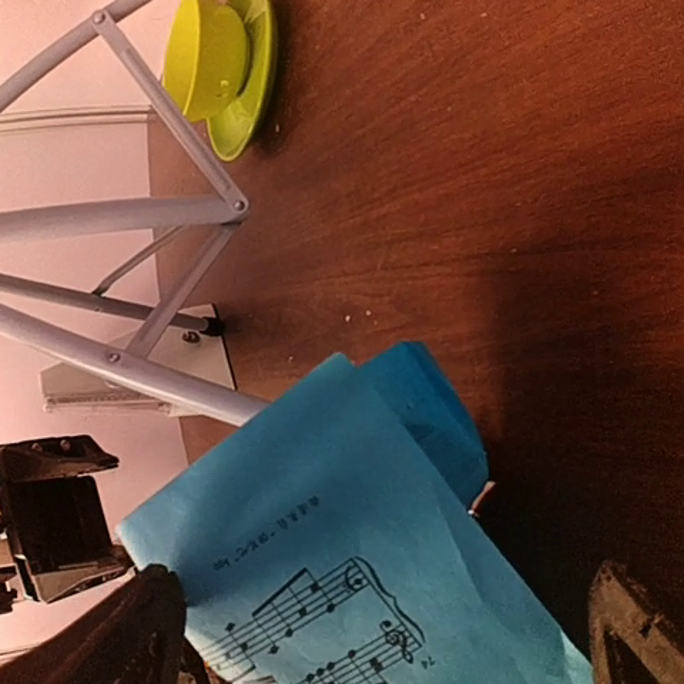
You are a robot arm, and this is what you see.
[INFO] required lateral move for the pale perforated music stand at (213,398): left
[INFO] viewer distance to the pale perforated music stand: 0.178 m
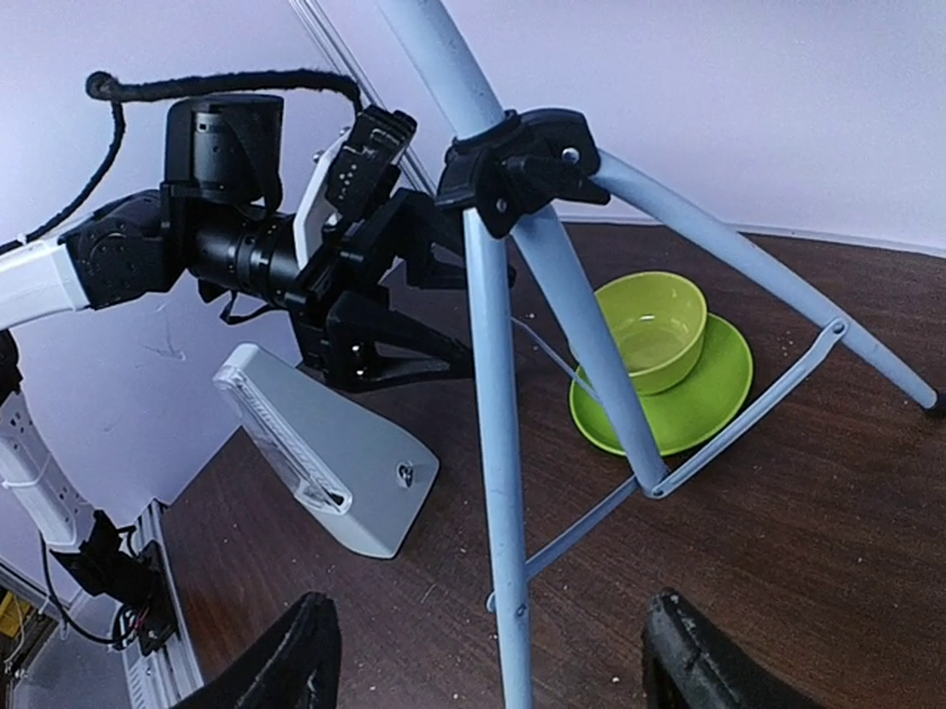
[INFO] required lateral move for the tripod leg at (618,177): right
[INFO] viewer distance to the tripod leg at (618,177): 0.167 m
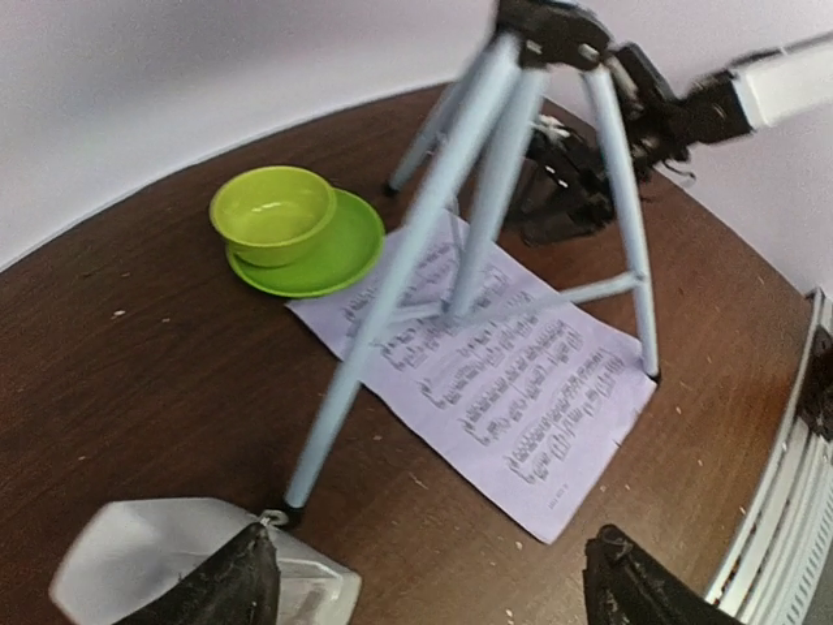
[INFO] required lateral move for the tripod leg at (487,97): right
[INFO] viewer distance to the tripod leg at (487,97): 0.163 m
